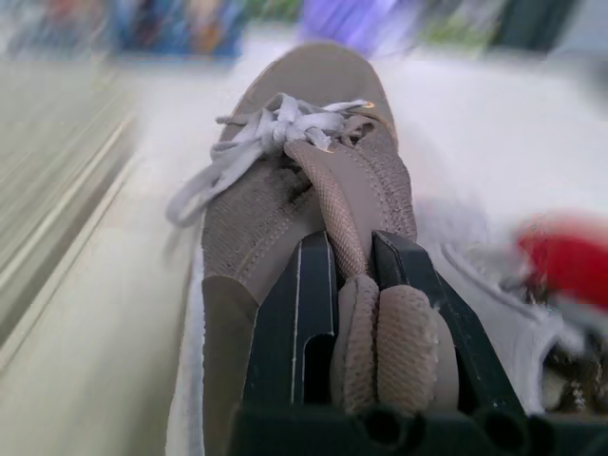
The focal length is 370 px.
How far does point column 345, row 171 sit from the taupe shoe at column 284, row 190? 0.020 m
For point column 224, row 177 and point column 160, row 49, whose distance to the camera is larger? Point column 160, row 49
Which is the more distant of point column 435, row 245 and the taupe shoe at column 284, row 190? Point column 435, row 245
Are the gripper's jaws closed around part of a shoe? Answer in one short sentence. Yes, the dark jaws are pinching part of the taupe shoe.
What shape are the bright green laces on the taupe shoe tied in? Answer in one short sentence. The laces aren't bright green; they are pale grey and tied in a bow.
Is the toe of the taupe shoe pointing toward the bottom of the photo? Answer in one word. No
